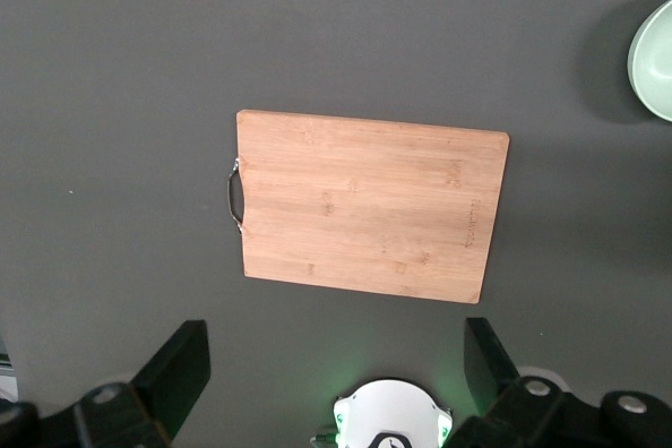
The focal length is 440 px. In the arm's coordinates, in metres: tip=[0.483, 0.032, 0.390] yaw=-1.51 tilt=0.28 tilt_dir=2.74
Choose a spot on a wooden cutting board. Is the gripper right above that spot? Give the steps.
Wooden cutting board: pixel (368, 205)
Where the gripper would land: (396, 127)
Error right in the picture ≈ -0.035 m
Error up in the picture ≈ -0.101 m
Picture right, in the arm's axes = (cos(yaw), sin(yaw)) = (cos(-1.51), sin(-1.51)) = (0.061, -0.998)
Picture up, in the arm's axes = (-sin(yaw), cos(yaw)) = (0.998, 0.061)
Move = error right · picture right + error up · picture up = -0.035 · (0.061, -0.998) + (-0.101) · (0.998, 0.061) = (-0.103, 0.029) m
Goal = tip + move = (0.483, 0.032) + (-0.103, 0.029) = (0.380, 0.061) m
Length of the move = √((-0.103)² + 0.029²) = 0.107 m
Lined up (within 0.02 m)? 0.107 ≥ 0.02, so no
